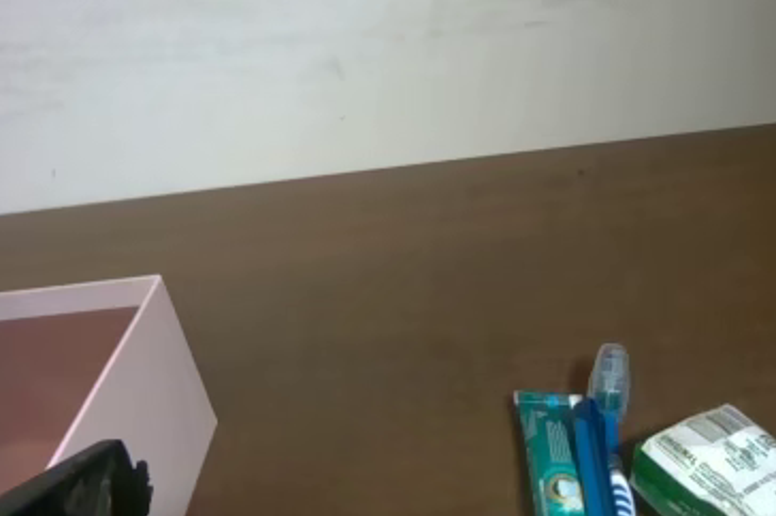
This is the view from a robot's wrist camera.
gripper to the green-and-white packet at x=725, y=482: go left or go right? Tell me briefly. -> For alignment with the green-and-white packet at x=725, y=482, the direction of travel is right.
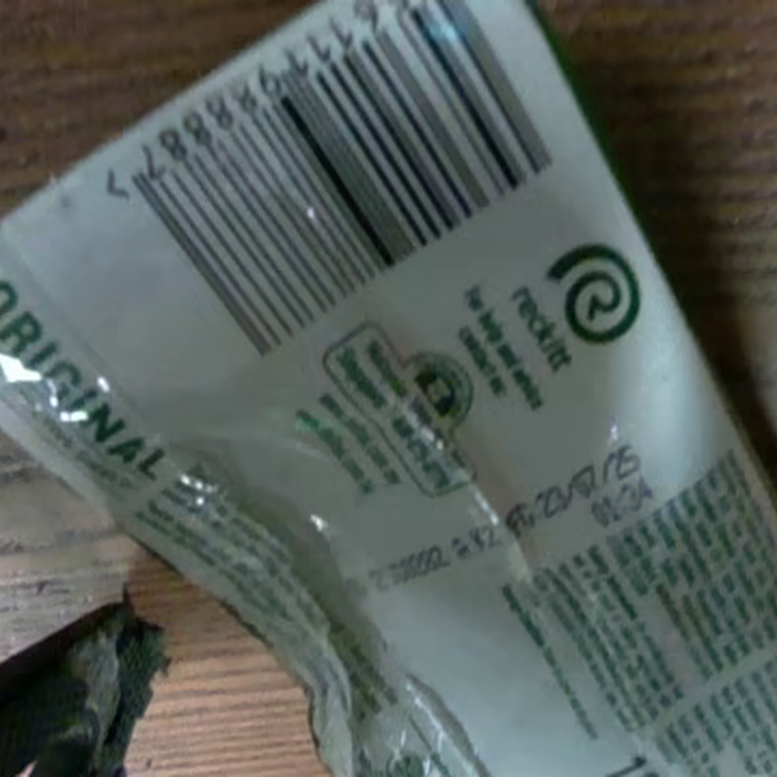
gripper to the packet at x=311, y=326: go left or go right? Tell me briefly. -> For alignment with the packet at x=311, y=326, the direction of travel is left.
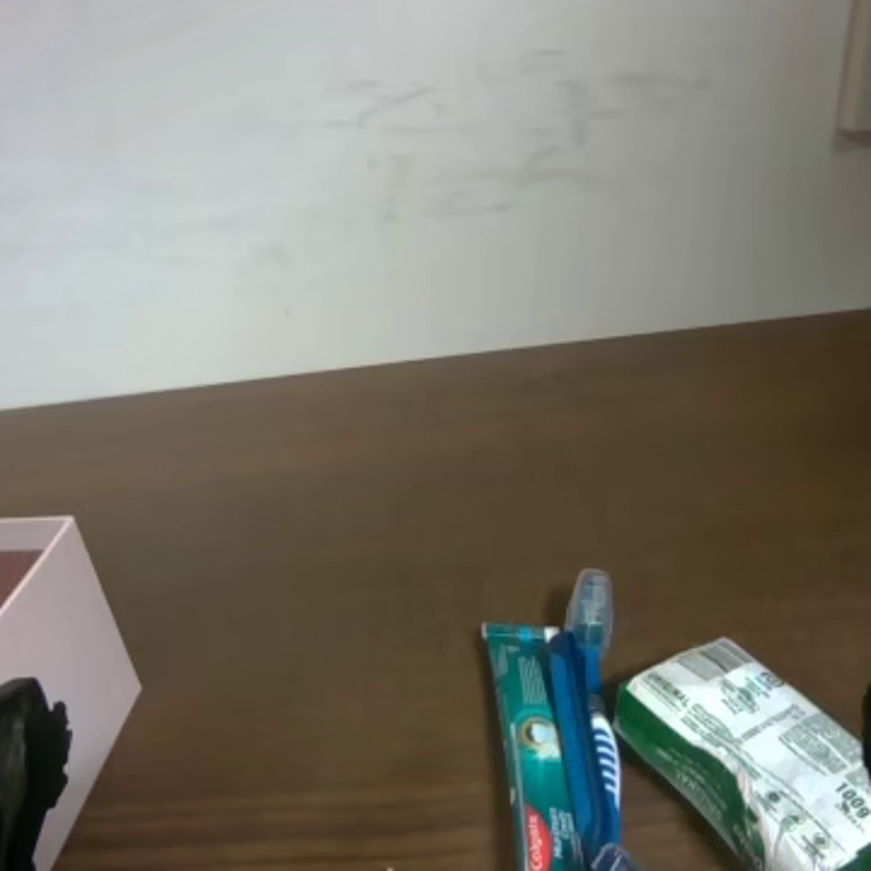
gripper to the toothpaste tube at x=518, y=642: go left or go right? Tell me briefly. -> For alignment with the toothpaste tube at x=518, y=642, the direction of travel is right.
